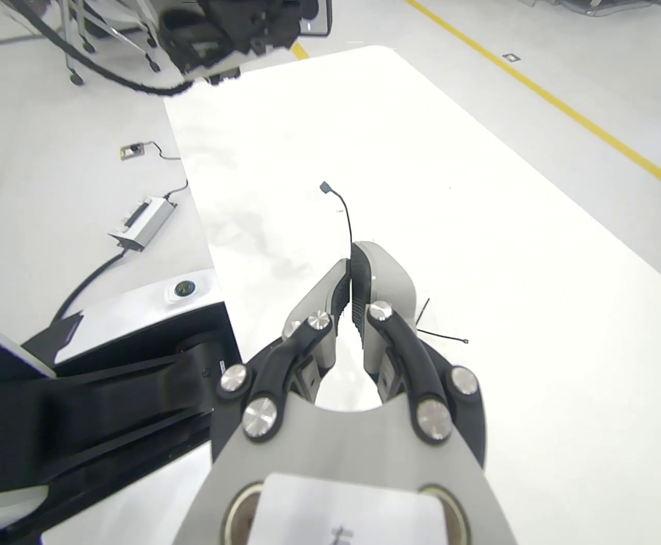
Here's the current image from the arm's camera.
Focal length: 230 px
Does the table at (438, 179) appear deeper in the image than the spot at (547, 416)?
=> Yes
